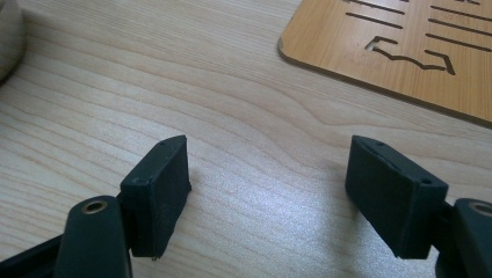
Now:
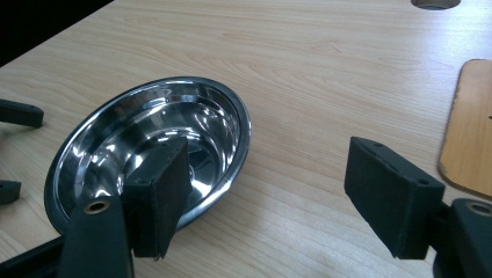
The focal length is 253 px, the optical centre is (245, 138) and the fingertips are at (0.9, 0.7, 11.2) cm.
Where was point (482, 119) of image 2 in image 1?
[332, 0]
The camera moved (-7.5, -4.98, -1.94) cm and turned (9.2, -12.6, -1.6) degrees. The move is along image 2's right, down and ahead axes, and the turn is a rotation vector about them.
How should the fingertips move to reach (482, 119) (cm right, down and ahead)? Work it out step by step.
In image 1: (332, 0)
Lens distortion: small
Corrected for the turn = (332, 0) rotated by (-9.2, 12.6, 1.6) degrees = (395, 41)
Disparity in x = 395 - 482 = -87 px
Pixels from centre = 395 - 245 = 150 px
Depth = (focal length × move right - pixels from centre × move ahead) / disparity = (253 × (-7.5) - 150 × (-1.94)) / (-87) = (-1897.5 - (-291)) / (-87) = -1606.5 / (-87) = 18.5 cm
Right of the camera ≈ 17.5 cm
Down from the camera ≈ -1.4 cm
Offset = (right, down, depth) - fingertips = (17.5, -1.4, 18.5) - (0.9, 0.7, 11.2) = (16.6, -2.1, 7.3) cm
Between the fingers? no
